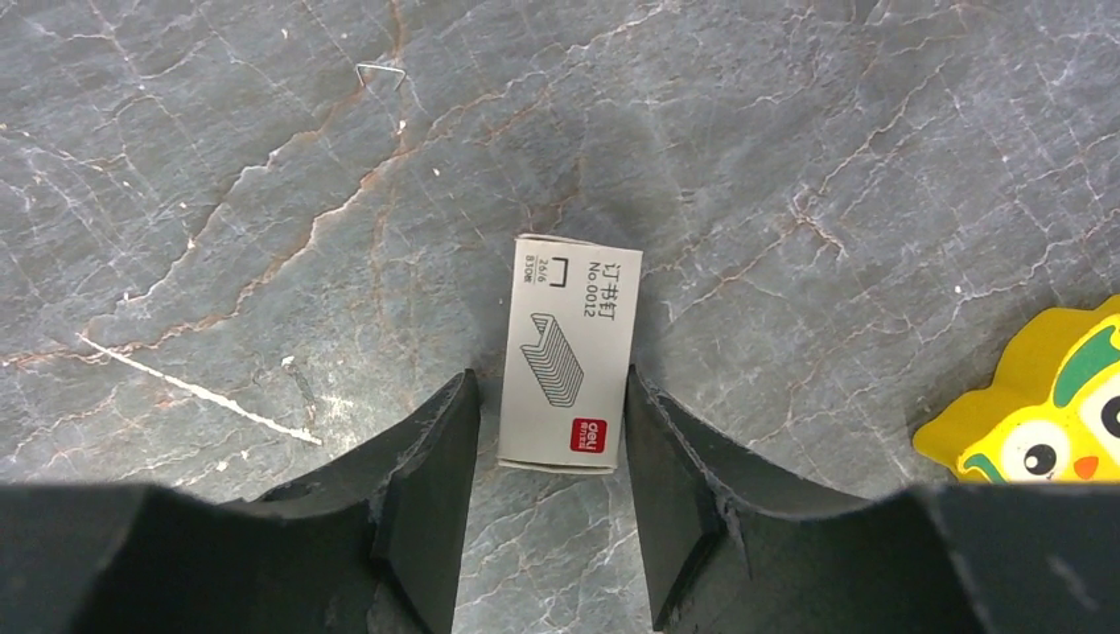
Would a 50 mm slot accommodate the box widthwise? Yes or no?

yes

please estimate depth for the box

about 138 mm

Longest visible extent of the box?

about 58 mm

